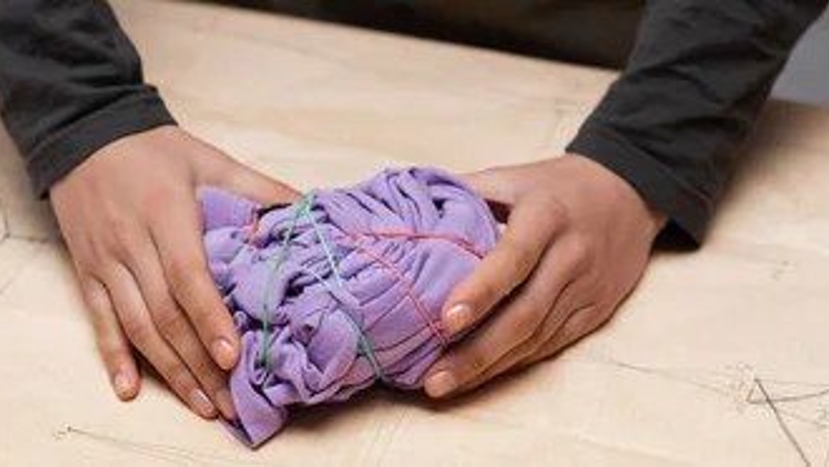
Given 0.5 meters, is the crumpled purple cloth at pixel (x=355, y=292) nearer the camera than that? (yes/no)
No
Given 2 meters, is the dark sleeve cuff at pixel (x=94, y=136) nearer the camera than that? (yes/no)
Yes
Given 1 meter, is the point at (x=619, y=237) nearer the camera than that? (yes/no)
No
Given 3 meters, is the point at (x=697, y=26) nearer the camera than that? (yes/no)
Yes
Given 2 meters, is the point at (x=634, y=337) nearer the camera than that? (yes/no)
Yes
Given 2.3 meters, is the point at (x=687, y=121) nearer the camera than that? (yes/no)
Yes
